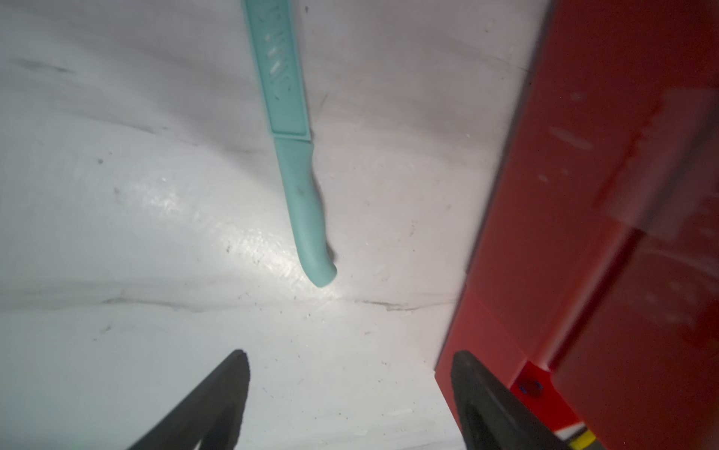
[INFO] nearest to cam (the spot at x=542, y=218|the spot at x=355, y=351): the spot at x=542, y=218
[INFO] nearest to cam (the spot at x=313, y=120|the spot at x=390, y=247): the spot at x=313, y=120
[INFO] measured distance the spot at x=313, y=120 to the spot at x=494, y=296: 15 cm
[INFO] the spot at x=494, y=296 distance from viewpoint: 17 cm
[INFO] the spot at x=459, y=178 distance from lens: 16 cm
